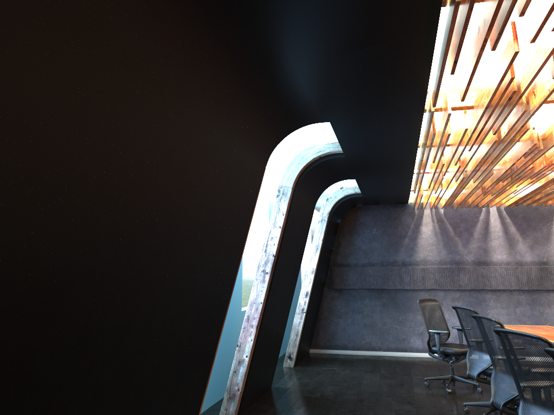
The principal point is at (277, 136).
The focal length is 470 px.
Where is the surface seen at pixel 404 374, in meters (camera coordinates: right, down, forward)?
(2.13, 3.95, 7.88)

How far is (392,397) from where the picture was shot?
6.41 m

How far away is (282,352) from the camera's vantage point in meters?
9.70

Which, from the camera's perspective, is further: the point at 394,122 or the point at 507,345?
the point at 394,122

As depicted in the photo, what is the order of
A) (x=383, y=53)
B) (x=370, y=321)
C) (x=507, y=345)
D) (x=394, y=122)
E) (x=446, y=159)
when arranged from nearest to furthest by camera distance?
(x=383, y=53), (x=507, y=345), (x=394, y=122), (x=446, y=159), (x=370, y=321)

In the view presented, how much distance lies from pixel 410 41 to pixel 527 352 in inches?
91.2

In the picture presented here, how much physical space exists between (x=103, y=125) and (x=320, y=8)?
132 cm

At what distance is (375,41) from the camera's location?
120 inches

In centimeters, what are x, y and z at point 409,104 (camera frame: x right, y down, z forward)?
(116, -28, 413)

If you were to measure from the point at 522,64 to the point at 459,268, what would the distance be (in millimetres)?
7309

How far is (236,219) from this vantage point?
415 cm

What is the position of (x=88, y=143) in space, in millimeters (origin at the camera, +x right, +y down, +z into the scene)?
(-845, 32, 2132)

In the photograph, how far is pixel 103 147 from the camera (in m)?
2.23

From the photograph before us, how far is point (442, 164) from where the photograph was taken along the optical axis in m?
5.89

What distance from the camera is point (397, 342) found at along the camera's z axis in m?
9.65

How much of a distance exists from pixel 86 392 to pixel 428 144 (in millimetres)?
4009

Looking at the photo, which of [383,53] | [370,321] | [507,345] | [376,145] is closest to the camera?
[383,53]

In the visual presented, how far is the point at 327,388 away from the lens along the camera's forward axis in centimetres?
690

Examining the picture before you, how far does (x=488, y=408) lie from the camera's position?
5.86 metres

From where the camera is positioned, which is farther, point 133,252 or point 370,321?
point 370,321

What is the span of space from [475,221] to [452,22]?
8.39 m

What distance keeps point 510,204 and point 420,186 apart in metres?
3.07

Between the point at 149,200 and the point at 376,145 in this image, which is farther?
the point at 376,145
